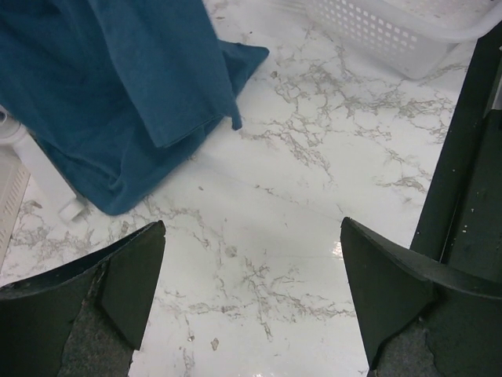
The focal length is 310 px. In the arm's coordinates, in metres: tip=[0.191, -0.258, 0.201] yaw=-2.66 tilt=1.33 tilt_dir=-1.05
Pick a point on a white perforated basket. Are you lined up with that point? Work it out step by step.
White perforated basket: at (410, 34)
Spot straight below the gripper: (286, 284)
Error right in the image ≈ 0.149 m
Error up in the image ≈ 0.233 m
Image right, in the arm's axes = (cos(yaw), sin(yaw)) = (cos(-2.66), sin(-2.66)) = (-0.886, -0.463)
Image up, in the arm's axes = (-sin(yaw), cos(yaw)) = (0.463, -0.886)
Move = error right × image right + error up × image up = 0.149 × (-0.886, -0.463) + 0.233 × (0.463, -0.886) = (-0.024, -0.275) m
Goal = tip + move = (0.191, -0.258) + (-0.024, -0.275) = (0.167, -0.533) m
Length of the move = √((-0.024)² + (-0.275)²) = 0.276 m
Lined up (within 0.02 m)? 0.276 ≥ 0.02, so no
